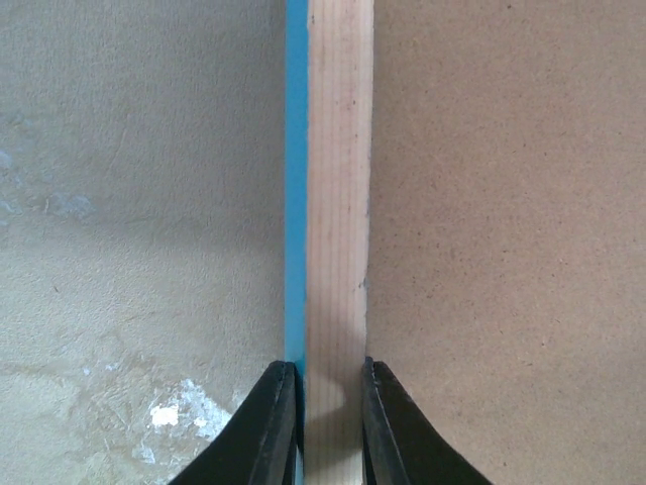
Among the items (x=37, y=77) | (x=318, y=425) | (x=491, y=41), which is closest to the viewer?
(x=318, y=425)

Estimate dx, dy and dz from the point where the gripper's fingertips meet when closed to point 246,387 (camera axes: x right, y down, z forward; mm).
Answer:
(-33, 25, 65)

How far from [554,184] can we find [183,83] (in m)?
0.16

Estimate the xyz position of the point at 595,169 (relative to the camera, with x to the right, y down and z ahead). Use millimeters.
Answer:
(117, -32, 169)

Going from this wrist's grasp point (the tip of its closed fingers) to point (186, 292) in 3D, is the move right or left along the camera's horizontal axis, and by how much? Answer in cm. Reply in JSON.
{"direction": "left", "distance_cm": 5.5}

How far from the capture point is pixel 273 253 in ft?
0.51

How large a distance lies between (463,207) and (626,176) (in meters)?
0.08

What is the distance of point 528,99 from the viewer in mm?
162

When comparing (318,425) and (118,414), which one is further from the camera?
(118,414)

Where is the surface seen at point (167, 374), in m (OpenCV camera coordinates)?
(-0.062, 0.051, 0.155)

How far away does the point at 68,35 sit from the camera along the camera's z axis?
0.14 m

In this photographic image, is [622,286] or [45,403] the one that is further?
[622,286]

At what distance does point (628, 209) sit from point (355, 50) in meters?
0.17

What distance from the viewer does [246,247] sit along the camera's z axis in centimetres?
15.4

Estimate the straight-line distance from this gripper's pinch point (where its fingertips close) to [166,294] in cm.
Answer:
8.5

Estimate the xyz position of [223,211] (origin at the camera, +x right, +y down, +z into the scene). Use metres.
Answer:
(-0.039, -0.012, 0.151)

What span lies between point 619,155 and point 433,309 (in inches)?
4.16

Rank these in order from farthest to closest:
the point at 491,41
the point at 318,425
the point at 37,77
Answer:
the point at 491,41
the point at 37,77
the point at 318,425

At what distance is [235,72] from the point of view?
0.478ft

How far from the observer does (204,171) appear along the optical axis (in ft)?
0.49

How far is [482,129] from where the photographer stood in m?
0.16

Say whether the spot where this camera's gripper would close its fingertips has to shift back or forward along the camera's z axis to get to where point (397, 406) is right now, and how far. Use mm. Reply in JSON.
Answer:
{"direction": "back", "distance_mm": 30}

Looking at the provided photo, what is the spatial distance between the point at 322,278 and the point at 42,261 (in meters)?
0.12

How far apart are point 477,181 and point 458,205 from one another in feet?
0.04

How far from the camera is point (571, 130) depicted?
16.6cm

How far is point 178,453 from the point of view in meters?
0.16

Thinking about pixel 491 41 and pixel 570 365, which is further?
pixel 570 365
